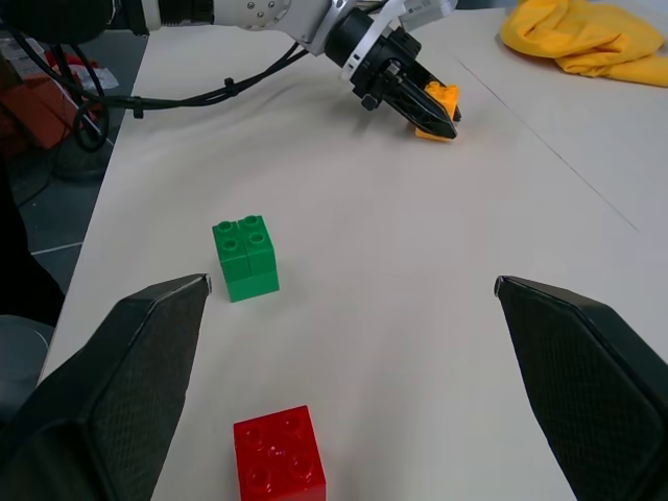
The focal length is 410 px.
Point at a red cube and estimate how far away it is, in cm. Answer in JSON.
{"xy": [279, 467], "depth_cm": 15.1}
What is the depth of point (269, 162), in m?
0.35
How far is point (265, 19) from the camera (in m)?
0.34
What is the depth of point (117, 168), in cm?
34.9
